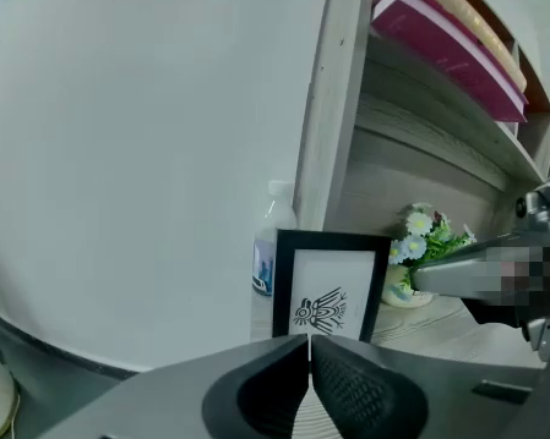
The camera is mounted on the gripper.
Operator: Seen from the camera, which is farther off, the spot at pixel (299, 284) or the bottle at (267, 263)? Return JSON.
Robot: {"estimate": "bottle at (267, 263)"}
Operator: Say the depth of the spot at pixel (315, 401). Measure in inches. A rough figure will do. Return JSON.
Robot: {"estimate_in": 5}
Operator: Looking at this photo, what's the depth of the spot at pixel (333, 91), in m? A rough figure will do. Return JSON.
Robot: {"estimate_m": 0.16}
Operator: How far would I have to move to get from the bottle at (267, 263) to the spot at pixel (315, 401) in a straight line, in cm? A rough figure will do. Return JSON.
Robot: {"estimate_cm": 18}
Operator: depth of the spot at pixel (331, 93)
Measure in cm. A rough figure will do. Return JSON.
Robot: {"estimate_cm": 16}
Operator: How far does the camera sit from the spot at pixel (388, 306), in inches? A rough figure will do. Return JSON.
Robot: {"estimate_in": 10}
